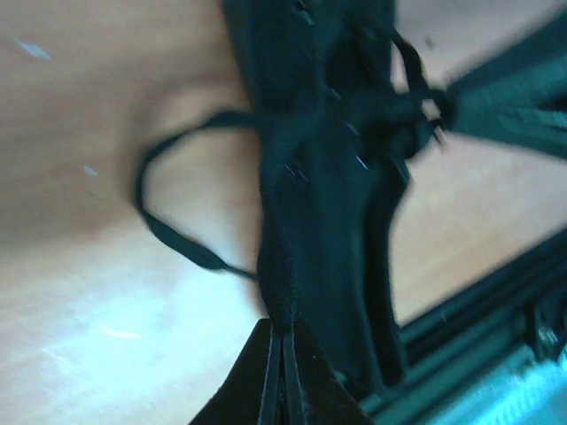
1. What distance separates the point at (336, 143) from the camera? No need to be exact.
Approx. 16 centimetres.
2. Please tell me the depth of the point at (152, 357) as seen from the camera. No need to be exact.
Approx. 17 centimetres.
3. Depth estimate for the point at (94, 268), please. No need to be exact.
Approx. 16 centimetres.
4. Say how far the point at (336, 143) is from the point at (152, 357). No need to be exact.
Approx. 14 centimetres.
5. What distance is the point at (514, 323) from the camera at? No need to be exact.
Approx. 32 centimetres.
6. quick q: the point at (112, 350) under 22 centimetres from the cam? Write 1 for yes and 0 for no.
1
